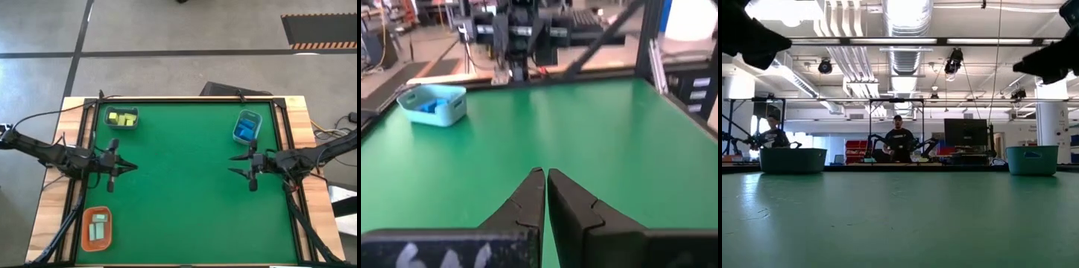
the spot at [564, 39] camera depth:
48.1 cm
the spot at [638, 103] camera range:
60.1 cm
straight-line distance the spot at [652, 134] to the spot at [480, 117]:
38.8 cm
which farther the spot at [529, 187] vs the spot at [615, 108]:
the spot at [615, 108]
